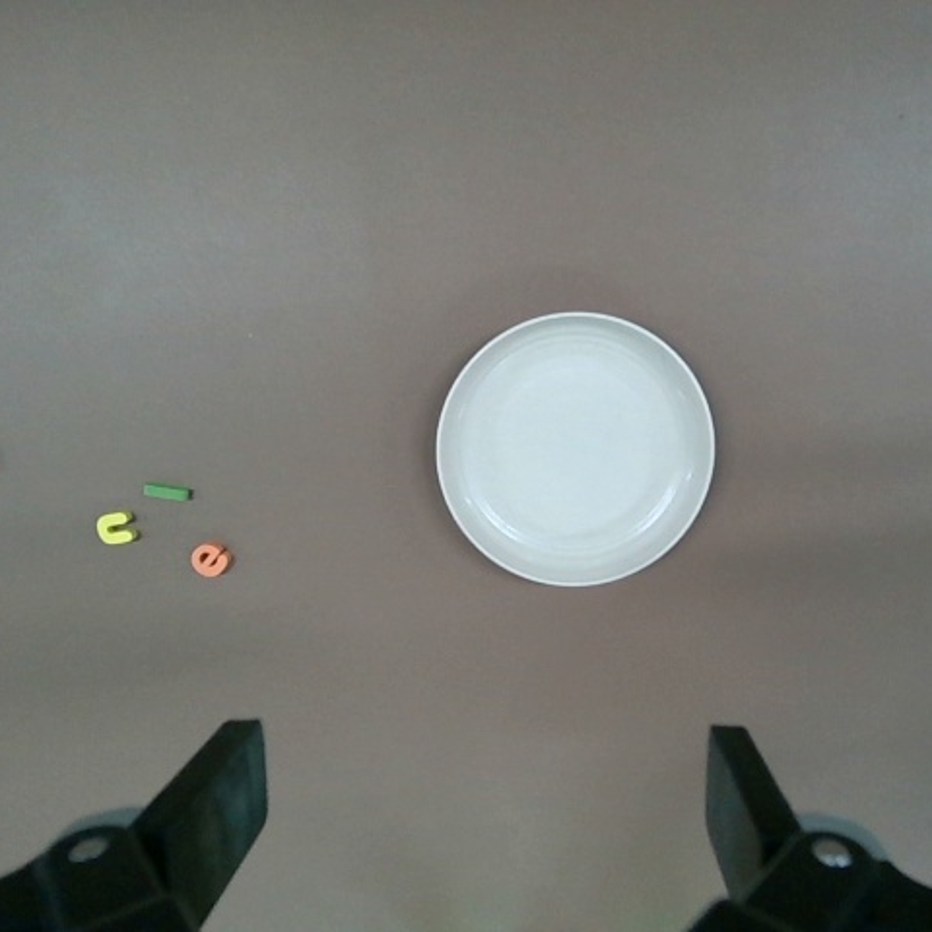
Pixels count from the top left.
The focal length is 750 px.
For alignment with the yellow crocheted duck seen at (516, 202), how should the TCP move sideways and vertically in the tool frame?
I'd need a view that shows the yellow crocheted duck, and this one doesn't.
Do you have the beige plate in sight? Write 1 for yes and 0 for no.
1
